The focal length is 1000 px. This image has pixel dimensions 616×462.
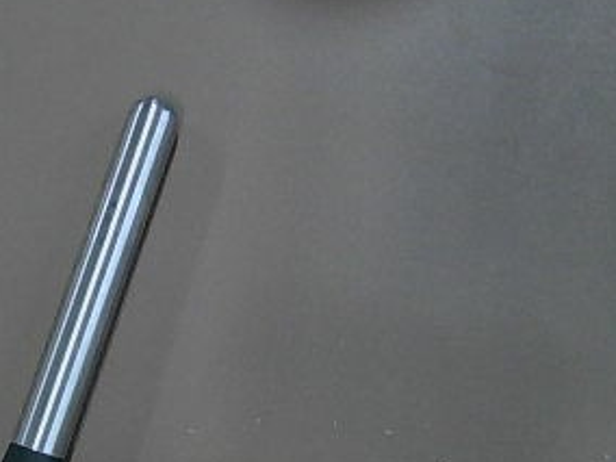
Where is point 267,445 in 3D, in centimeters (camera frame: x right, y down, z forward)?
(-1.7, 9.3, 43.2)

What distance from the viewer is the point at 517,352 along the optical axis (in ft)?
1.416

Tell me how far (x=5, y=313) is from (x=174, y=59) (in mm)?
148

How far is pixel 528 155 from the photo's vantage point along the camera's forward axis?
0.456 meters

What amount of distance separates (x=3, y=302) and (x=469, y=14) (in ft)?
0.833

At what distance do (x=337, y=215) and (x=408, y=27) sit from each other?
0.311 ft

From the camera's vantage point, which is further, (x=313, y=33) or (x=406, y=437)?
(x=313, y=33)

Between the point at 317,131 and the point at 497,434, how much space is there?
0.157m

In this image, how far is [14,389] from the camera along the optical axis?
0.453 metres

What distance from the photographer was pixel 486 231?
0.449 metres

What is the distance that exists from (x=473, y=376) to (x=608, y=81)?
14.1 cm

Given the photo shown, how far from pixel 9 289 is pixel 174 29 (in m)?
0.151

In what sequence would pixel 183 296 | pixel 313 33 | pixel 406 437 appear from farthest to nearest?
pixel 313 33, pixel 183 296, pixel 406 437

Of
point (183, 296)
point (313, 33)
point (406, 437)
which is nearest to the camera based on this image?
point (406, 437)

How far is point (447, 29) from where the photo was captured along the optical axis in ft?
1.570

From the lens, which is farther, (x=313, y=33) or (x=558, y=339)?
(x=313, y=33)

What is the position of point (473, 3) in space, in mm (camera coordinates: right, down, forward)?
(73, -102, 481)

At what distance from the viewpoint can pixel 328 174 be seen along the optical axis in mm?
465

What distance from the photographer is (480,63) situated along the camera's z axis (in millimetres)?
472

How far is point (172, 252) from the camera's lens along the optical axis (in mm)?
463

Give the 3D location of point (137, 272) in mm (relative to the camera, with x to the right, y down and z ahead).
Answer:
(-79, 19, 463)

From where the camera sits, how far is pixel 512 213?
0.449 metres

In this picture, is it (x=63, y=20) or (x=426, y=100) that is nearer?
(x=426, y=100)
